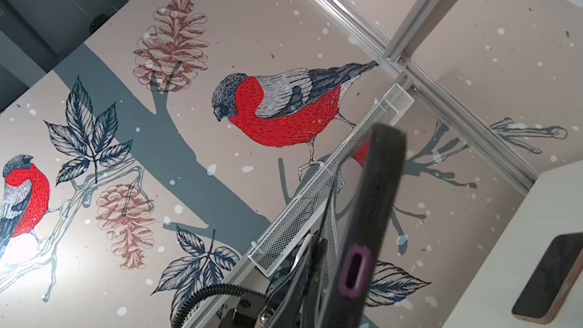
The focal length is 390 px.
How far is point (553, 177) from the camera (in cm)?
78.3
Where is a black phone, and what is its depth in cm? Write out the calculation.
Pixel: (554, 276)
Endpoints: (528, 321), (580, 232)
Span in pixels = √((580 − 528)² + (321 − 232)²) = 103 px
Physical span ≈ 15.2 cm
Depth = focal length × physical span ÷ span in pixels = 390 × 15.2 ÷ 103 = 57.6 cm
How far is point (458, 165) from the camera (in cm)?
89.6
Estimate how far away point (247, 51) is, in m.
0.893
